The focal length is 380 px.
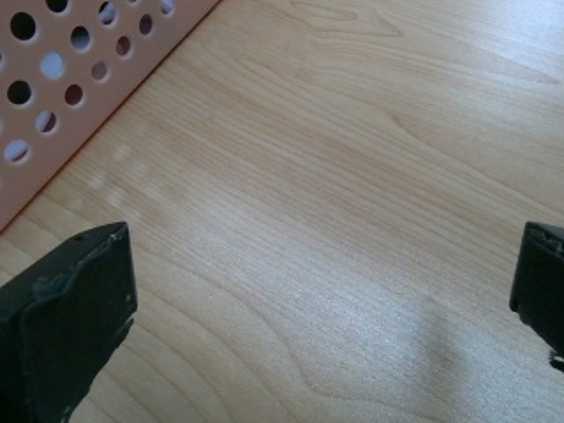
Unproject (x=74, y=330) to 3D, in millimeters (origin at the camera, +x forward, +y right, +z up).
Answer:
(66, -36, -21)

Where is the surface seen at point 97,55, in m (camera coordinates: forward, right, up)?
(0.152, -0.073, 0.062)

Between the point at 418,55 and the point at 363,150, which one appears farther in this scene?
the point at 418,55

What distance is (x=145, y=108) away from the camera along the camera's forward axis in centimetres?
17.6

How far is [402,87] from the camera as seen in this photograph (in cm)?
17.1

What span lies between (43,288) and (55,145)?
4.48 inches

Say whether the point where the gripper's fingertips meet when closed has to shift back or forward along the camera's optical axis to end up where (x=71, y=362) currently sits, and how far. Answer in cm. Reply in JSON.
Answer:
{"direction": "back", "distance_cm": 4.7}

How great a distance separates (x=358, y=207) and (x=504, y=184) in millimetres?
58

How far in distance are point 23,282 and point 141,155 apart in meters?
0.110

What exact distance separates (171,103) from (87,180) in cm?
5.1

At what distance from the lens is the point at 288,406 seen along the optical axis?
0.118 m

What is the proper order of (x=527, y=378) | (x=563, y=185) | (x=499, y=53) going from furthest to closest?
(x=499, y=53)
(x=563, y=185)
(x=527, y=378)

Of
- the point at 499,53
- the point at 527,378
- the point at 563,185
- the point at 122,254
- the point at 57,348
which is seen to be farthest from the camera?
the point at 499,53

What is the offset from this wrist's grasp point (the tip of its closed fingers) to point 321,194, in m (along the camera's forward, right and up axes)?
(0.038, 0.005, 0.013)

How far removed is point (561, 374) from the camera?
0.115 metres

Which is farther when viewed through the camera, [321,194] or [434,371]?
[321,194]

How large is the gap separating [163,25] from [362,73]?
94 millimetres

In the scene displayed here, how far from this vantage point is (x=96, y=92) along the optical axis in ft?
0.524

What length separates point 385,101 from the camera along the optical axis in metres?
0.168

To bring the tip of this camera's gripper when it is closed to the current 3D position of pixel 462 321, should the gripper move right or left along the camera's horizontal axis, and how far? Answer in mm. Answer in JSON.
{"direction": "right", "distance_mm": 49}

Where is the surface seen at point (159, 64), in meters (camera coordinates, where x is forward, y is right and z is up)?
(0.188, -0.060, 0.072)

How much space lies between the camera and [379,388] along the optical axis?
0.386 feet

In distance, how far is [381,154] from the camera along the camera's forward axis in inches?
6.15

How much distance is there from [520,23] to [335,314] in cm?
16.9

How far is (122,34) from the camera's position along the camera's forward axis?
0.158 m

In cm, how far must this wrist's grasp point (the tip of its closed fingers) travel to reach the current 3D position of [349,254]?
3.1

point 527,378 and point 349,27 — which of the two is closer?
point 527,378
